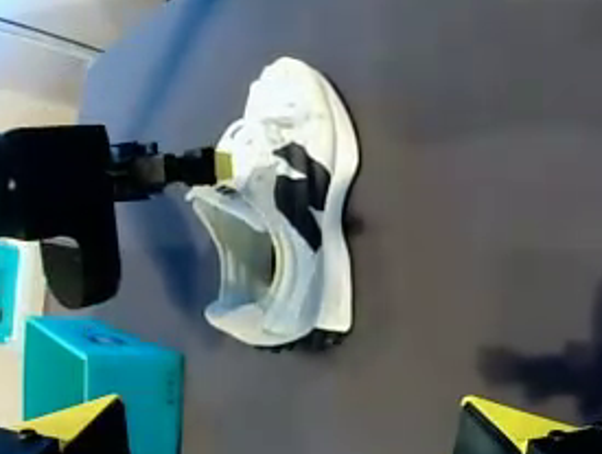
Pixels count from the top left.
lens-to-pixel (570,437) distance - 73 millimetres
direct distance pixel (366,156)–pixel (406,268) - 115 millimetres
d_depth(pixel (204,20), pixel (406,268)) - 319 millimetres
